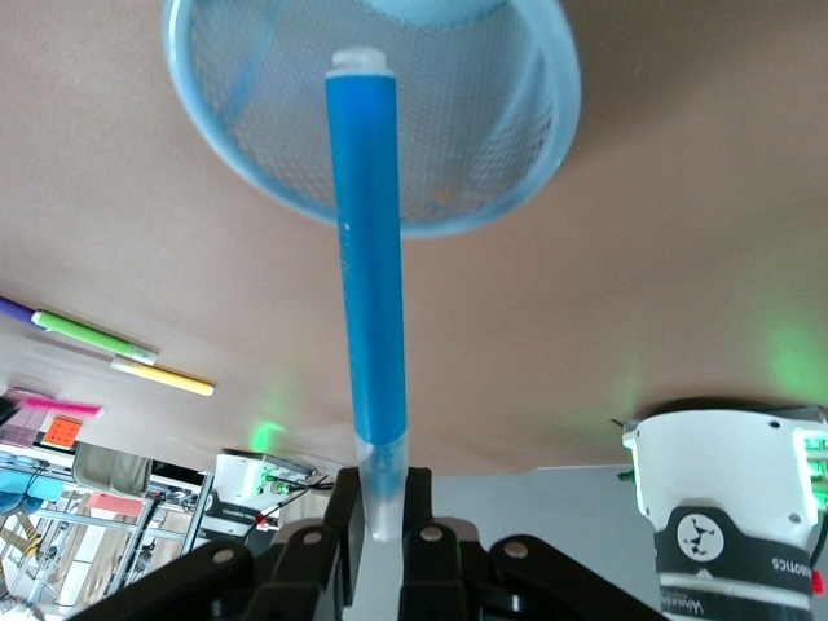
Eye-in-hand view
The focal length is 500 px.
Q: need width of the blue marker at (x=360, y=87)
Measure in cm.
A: 1.4 centimetres.
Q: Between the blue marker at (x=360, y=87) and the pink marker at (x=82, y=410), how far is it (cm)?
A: 116.9 centimetres.
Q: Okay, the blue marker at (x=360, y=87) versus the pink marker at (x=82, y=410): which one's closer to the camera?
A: The blue marker.
